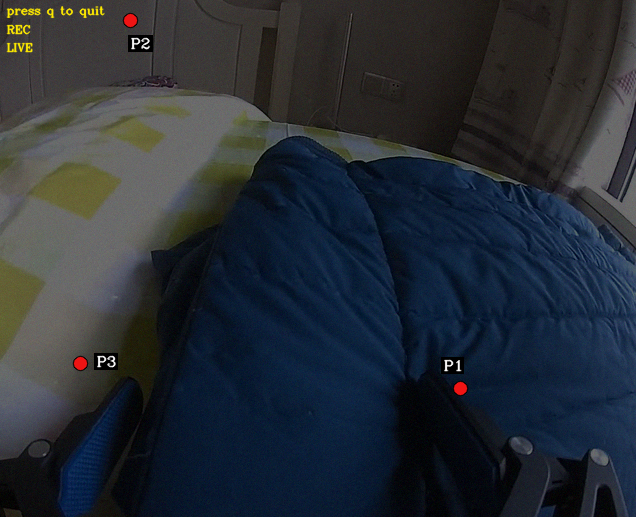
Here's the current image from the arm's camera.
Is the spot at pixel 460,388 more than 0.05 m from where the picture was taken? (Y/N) Y
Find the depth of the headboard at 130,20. Roughly 0.801 m
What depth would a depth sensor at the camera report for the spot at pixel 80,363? Roughly 0.113 m
